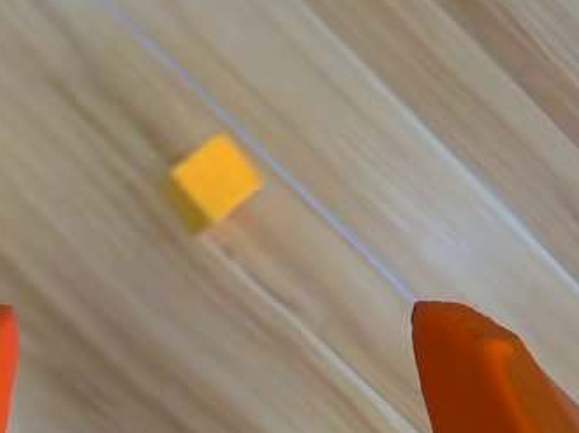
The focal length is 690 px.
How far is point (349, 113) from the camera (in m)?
0.461
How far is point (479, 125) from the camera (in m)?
0.487
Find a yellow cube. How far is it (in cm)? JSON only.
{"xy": [213, 178], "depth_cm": 38.9}
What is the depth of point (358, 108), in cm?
46.3
